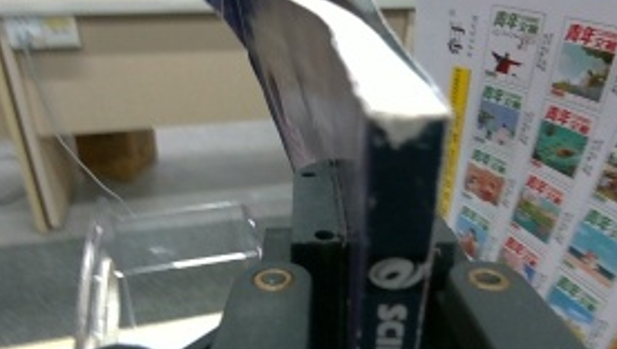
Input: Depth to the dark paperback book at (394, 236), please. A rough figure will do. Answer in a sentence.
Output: The range from the camera to the dark paperback book at (394, 236) is 6 cm.
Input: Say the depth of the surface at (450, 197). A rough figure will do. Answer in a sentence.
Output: The picture puts the surface at (450, 197) at a depth of 28 cm.
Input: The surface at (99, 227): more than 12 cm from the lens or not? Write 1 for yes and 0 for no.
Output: 1
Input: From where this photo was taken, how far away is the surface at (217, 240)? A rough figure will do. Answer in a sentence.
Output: The surface at (217, 240) lies at roughly 30 cm from the camera.
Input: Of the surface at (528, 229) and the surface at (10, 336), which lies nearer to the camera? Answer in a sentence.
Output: Between the surface at (528, 229) and the surface at (10, 336), the one closer to the camera is the surface at (528, 229).
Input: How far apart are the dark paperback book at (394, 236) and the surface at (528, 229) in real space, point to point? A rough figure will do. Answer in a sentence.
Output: The dark paperback book at (394, 236) and the surface at (528, 229) are 20 cm apart.
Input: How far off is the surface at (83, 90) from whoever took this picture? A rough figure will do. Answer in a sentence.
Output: In this image, the depth of the surface at (83, 90) is roughly 137 cm.
